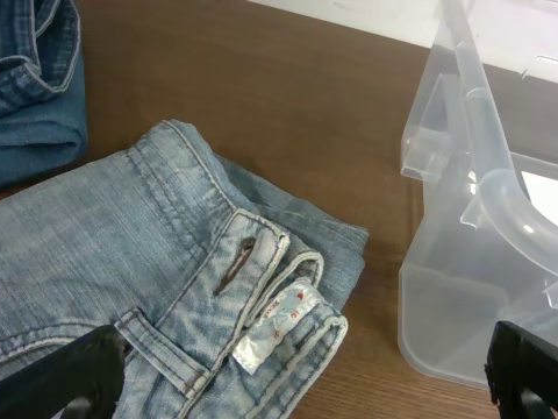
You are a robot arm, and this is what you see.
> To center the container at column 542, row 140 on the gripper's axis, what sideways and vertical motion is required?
right: 23.1 cm and down: 2.9 cm
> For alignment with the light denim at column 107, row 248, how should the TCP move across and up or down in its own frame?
left: 10.2 cm and down: 3.0 cm
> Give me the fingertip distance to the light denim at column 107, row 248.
14.1 cm
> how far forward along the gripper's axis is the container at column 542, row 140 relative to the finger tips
29.3 cm
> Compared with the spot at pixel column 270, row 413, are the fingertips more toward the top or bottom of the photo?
top
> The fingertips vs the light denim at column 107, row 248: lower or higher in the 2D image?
lower
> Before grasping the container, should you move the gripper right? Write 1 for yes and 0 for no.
1
